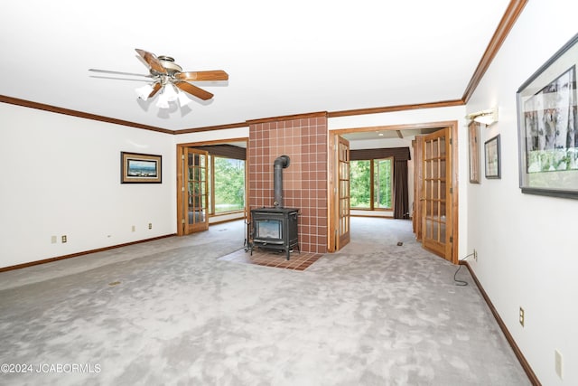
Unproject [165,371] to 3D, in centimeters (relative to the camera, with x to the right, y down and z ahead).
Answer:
(-76, 110, 176)

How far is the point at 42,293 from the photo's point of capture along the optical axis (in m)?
3.03

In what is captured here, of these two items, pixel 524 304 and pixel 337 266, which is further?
pixel 337 266

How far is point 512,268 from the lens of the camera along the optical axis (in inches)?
79.2

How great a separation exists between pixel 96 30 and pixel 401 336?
3242 millimetres

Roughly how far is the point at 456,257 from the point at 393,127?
206 cm

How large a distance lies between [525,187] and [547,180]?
312 millimetres

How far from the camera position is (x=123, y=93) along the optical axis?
3660 millimetres

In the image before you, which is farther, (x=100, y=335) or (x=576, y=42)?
(x=100, y=335)

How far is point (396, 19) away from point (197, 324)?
2780 millimetres

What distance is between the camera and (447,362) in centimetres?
182

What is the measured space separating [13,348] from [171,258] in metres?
2.42

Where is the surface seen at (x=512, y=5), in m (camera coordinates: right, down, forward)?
(1.44, -1.20, 1.84)

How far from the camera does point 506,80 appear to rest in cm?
212

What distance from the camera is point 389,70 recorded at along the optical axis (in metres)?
2.97

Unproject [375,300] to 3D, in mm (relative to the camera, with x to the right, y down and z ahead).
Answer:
(838, 1045, 2777)

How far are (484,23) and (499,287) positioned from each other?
2.02 metres

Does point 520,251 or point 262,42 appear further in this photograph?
point 262,42

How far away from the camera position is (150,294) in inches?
118

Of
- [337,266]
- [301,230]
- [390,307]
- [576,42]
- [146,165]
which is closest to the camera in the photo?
[576,42]

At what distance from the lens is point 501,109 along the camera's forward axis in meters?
2.25

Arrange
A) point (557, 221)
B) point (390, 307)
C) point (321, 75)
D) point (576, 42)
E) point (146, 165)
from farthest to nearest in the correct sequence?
point (146, 165) → point (321, 75) → point (390, 307) → point (557, 221) → point (576, 42)

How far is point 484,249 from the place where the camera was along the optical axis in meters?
2.88
